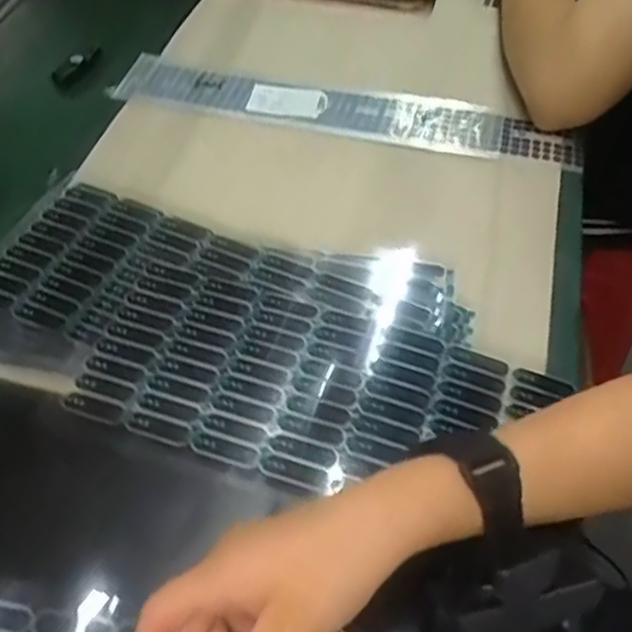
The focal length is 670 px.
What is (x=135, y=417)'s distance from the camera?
0.39 m

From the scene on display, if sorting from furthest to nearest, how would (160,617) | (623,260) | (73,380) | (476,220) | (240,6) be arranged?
1. (623,260)
2. (240,6)
3. (476,220)
4. (73,380)
5. (160,617)

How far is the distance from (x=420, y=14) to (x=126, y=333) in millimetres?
466

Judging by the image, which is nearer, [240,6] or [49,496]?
[49,496]

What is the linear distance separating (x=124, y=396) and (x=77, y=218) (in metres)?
0.16

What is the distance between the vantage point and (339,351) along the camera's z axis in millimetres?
412

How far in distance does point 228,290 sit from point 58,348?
0.368ft

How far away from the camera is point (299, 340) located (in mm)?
417

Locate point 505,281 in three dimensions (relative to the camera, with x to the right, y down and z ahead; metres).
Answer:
(0.163, -0.030, 0.574)

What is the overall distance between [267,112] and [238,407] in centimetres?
29.1

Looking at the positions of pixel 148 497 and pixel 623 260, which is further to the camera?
pixel 623 260

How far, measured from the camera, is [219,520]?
13.77 inches

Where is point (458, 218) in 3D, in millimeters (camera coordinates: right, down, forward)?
(121, -83, 566)

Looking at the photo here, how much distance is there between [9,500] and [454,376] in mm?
262

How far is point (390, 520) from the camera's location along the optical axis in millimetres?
273

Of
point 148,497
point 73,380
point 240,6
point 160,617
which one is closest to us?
point 160,617

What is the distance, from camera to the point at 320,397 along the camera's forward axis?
1.295ft

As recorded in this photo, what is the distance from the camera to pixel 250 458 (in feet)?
1.22

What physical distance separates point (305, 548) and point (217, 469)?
115 mm

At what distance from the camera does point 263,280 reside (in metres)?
0.45

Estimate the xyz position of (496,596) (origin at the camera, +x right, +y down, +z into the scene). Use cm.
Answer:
(7.4, 11.5, 27.4)

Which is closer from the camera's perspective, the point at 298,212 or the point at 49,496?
the point at 49,496

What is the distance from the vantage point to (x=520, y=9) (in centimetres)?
62.1
